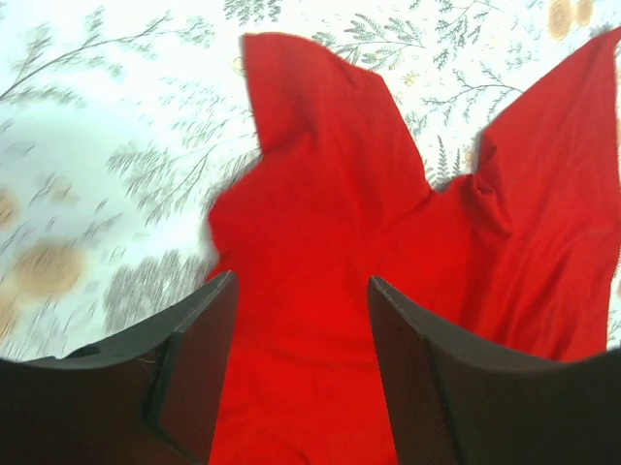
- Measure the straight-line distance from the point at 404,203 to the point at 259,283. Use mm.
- Approx. 132 millimeters.
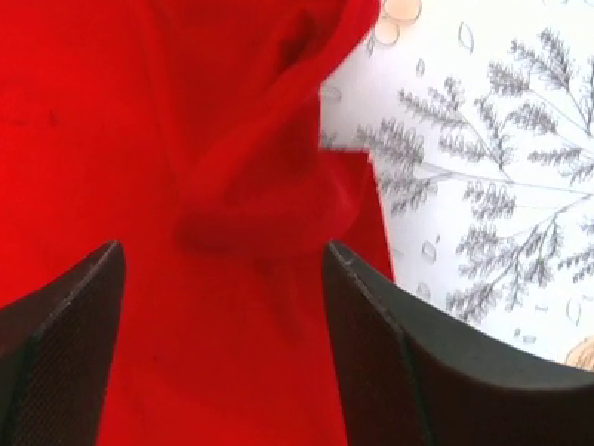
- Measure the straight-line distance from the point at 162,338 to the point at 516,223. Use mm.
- Approx. 138 millimeters.
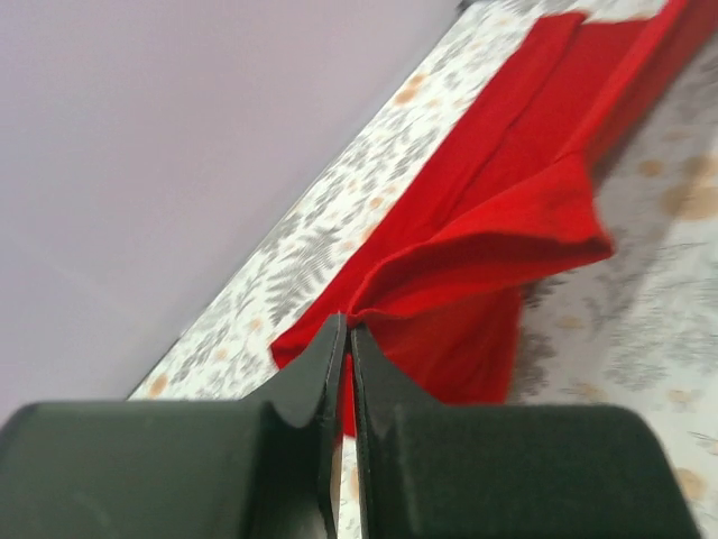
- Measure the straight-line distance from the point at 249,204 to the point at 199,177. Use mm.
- Approx. 88 millimeters.
